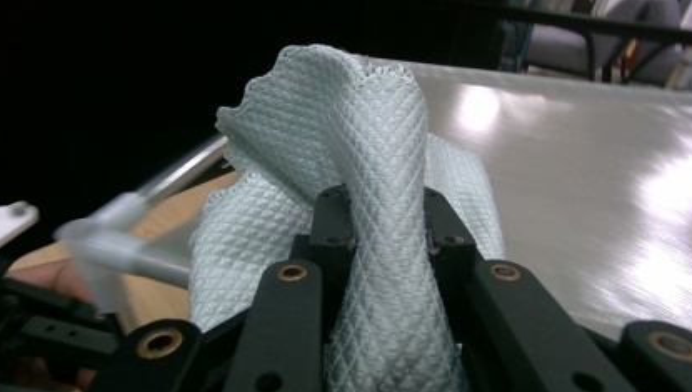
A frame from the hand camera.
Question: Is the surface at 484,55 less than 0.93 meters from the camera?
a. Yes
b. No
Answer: b

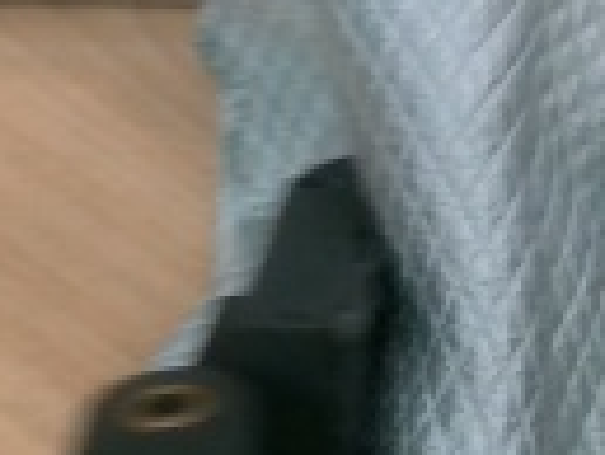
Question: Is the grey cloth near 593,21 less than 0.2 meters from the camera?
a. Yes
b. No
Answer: a

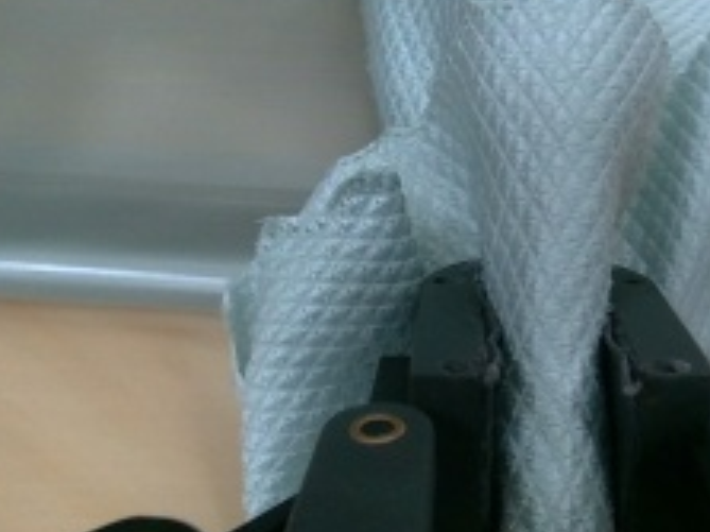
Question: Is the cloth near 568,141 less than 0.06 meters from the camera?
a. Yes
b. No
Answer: b

